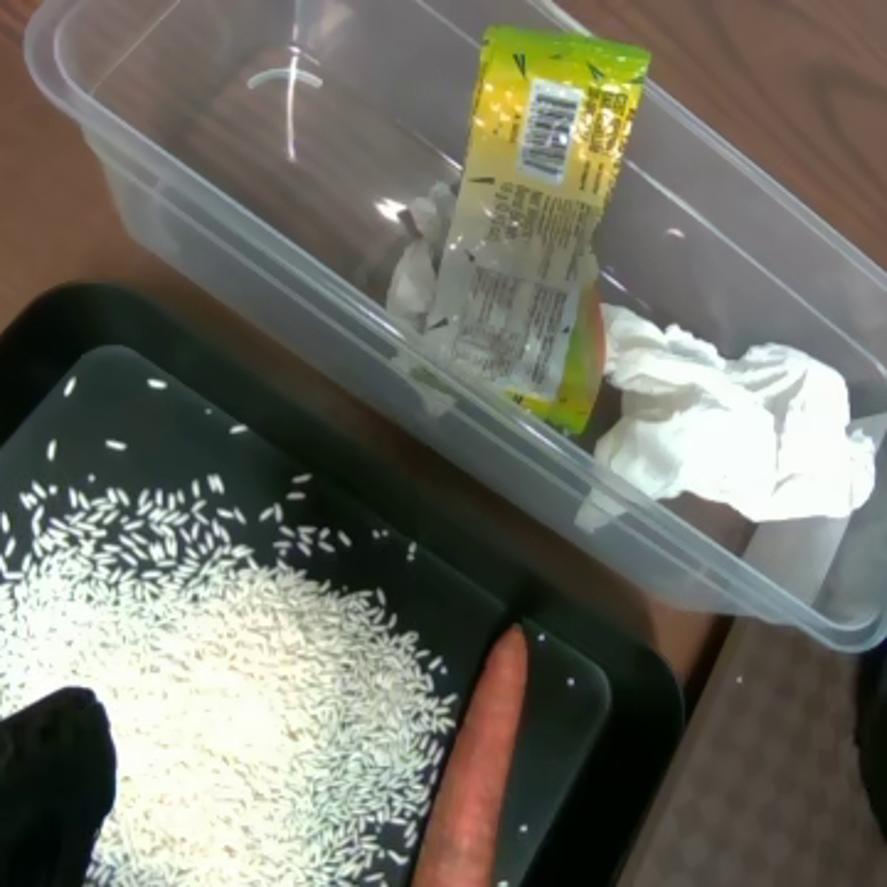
**Question:** Were the white tissue @ (730, 432) moved across to the gripper's other side, would it appear left of the gripper in the image?
**Answer:** yes

**Question:** If the white tissue @ (730, 432) were mistakenly moved to exactly where the orange carrot @ (484, 742) is, would it shift to the left or right?
**Answer:** left

**Question:** Trimming the image from the top edge downward, which of the orange carrot @ (484, 742) or the white tissue @ (730, 432) stays visible longer?
**Answer:** the orange carrot

